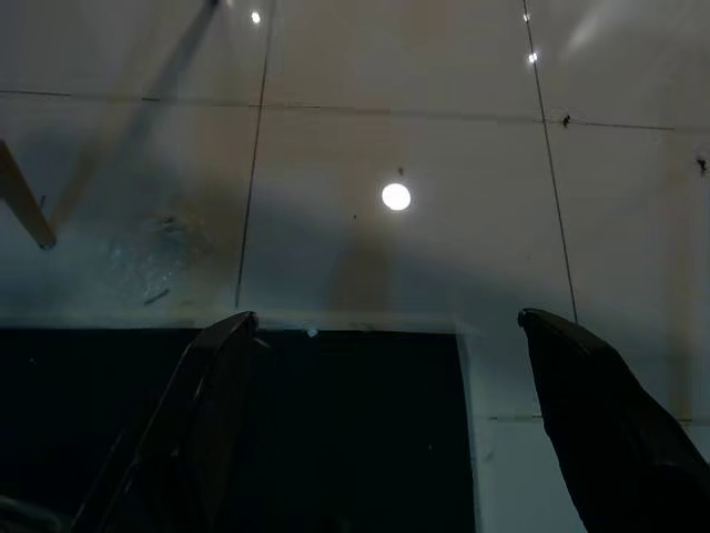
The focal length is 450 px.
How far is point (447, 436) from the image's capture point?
2.246 feet

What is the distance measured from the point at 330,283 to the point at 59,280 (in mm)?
456

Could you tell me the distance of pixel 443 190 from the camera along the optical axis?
0.855 m

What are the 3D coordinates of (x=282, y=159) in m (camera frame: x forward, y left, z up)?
(0.865, 0.140, 0.196)

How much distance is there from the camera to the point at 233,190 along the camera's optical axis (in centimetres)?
83.6

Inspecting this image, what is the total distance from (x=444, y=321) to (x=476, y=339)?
0.060 meters

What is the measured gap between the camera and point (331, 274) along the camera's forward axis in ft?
2.597

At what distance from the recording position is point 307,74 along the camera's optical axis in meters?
0.941

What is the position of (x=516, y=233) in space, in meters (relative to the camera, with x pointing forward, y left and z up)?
(0.828, -0.296, 0.051)

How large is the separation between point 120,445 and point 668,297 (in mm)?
941

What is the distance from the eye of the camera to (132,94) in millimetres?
896

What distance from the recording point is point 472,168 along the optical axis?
0.875 metres

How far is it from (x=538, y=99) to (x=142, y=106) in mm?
812

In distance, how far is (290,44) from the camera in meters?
0.971
